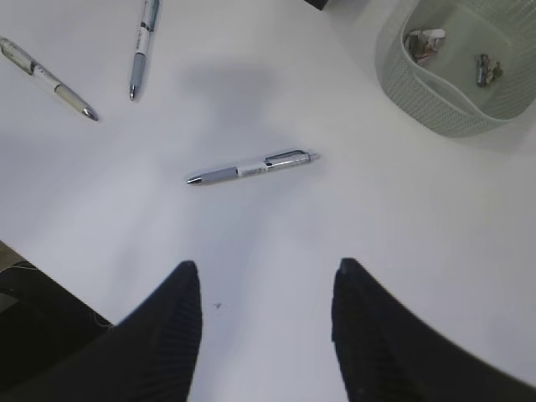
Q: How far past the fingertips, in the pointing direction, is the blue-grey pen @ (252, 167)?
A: 31.5 centimetres.
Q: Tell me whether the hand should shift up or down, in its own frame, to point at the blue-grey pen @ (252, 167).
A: Down.
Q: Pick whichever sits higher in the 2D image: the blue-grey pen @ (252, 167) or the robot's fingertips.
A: The blue-grey pen @ (252, 167).
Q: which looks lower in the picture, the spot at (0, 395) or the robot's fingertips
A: The spot at (0, 395).
